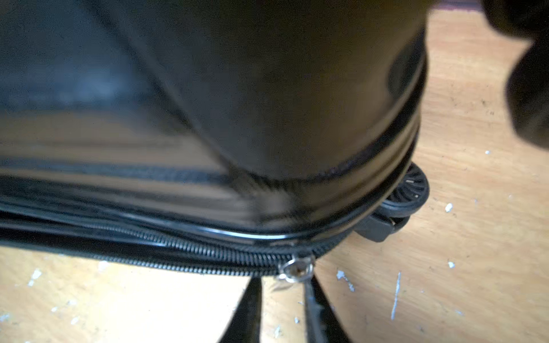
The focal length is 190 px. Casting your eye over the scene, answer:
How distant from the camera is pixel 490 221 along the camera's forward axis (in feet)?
0.536

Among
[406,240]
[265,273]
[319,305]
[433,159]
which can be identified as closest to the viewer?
[319,305]

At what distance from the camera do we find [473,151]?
19.3 centimetres

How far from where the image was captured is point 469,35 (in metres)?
0.275

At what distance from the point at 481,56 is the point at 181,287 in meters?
0.433

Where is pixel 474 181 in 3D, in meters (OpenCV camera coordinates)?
(0.188, 0.010, 0.180)

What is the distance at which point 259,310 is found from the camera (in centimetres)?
8.0

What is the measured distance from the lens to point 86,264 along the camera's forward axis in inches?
7.06

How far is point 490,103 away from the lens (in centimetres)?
21.8

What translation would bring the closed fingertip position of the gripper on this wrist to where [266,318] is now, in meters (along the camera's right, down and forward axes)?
(-0.007, 0.055, 0.052)

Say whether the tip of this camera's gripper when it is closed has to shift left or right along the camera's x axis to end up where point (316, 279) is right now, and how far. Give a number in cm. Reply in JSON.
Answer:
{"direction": "right", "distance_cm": 1.9}

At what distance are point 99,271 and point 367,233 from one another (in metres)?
0.239

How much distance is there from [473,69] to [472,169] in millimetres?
147

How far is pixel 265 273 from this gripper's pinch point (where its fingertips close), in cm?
0.6

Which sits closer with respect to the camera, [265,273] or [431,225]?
[265,273]

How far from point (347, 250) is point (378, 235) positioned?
0.028 meters

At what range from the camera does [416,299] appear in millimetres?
145

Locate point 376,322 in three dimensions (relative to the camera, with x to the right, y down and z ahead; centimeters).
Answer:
(7.5, 10.4, 14.1)

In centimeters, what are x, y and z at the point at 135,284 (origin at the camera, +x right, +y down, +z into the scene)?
(-12.1, 9.2, 16.8)

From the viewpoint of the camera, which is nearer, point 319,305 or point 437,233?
point 319,305

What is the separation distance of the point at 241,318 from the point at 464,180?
0.741 feet

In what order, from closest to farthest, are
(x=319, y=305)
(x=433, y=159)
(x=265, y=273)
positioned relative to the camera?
(x=319, y=305) < (x=265, y=273) < (x=433, y=159)

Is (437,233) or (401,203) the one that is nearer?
(401,203)

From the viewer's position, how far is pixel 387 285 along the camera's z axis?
150mm

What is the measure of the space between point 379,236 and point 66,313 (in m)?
0.269

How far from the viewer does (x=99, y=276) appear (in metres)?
0.173

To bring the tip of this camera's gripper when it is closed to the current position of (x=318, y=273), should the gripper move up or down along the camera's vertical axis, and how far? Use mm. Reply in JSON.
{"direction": "down", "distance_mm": 28}
